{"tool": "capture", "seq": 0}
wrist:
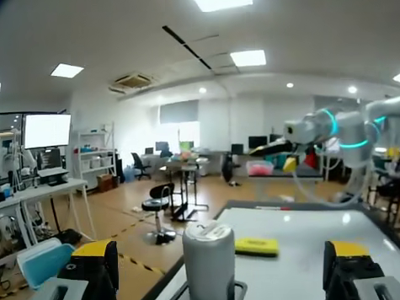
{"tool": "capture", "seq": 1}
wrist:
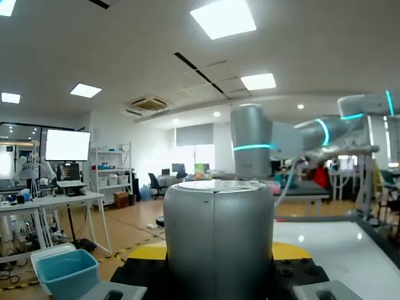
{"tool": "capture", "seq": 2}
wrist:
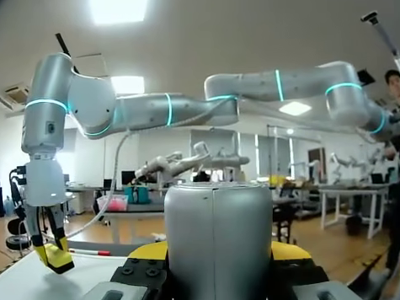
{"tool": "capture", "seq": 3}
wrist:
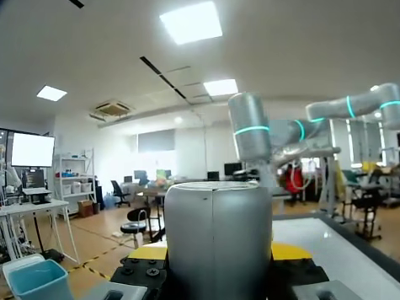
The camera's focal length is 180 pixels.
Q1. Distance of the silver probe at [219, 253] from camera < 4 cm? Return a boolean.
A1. False

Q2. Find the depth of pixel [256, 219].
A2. 7 cm

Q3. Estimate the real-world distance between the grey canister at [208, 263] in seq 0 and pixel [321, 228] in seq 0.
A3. 52 cm

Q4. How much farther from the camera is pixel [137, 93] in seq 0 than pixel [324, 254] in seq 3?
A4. 436 cm

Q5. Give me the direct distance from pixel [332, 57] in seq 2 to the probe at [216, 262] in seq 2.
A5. 294 cm

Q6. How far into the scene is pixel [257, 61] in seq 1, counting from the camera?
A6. 247 cm

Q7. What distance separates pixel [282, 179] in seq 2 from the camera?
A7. 405 cm

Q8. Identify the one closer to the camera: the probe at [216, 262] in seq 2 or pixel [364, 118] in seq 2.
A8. The probe at [216, 262] in seq 2

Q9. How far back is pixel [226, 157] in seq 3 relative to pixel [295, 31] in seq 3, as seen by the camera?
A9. 327 cm

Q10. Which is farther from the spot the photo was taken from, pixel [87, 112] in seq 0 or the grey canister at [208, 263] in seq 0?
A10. Pixel [87, 112] in seq 0

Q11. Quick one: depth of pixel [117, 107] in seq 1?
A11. 426 cm

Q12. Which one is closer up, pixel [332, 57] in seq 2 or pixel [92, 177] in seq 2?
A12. Pixel [332, 57] in seq 2

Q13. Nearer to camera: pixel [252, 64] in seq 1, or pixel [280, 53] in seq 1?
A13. Pixel [280, 53] in seq 1

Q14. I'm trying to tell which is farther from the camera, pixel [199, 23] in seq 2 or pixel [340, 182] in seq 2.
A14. Pixel [340, 182] in seq 2

